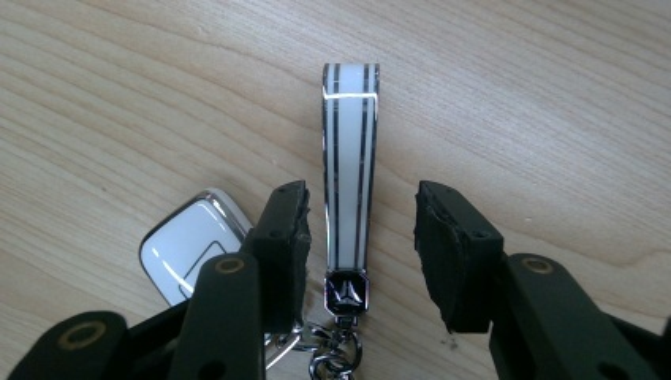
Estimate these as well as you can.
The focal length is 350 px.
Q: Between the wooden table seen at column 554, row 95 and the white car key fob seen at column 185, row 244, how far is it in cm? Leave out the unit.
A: 14.0
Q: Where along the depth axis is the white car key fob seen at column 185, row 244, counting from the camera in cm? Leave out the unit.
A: 12.2
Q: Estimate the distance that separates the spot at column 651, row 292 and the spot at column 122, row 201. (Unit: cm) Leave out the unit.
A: 20.5
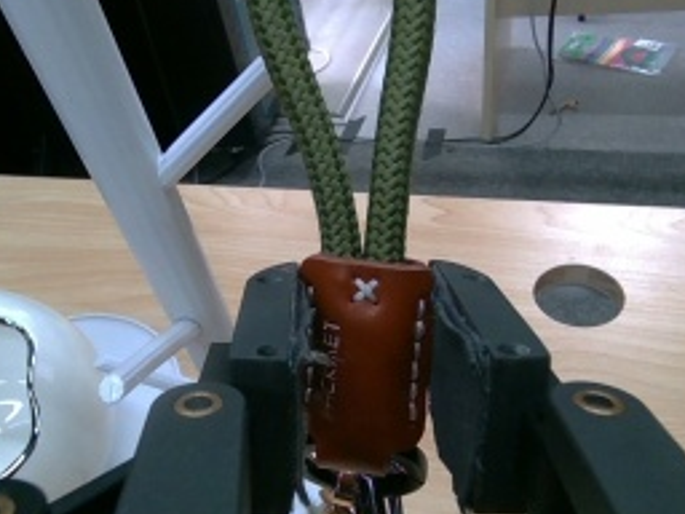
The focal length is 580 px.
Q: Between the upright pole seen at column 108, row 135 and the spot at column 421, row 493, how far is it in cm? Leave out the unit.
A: 21.6
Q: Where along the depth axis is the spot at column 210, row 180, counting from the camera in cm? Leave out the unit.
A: 162.9
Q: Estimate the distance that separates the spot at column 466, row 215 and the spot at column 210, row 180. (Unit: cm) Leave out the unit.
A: 131.5
